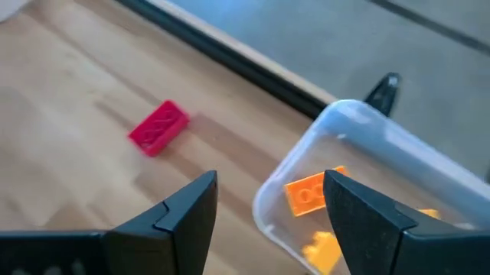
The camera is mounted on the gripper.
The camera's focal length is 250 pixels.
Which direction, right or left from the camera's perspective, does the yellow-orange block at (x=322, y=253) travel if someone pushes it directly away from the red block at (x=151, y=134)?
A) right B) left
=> A
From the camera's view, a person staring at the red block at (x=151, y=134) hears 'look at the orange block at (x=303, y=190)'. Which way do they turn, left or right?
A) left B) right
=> B
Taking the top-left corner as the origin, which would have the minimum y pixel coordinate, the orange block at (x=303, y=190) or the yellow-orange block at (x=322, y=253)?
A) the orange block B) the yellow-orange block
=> A
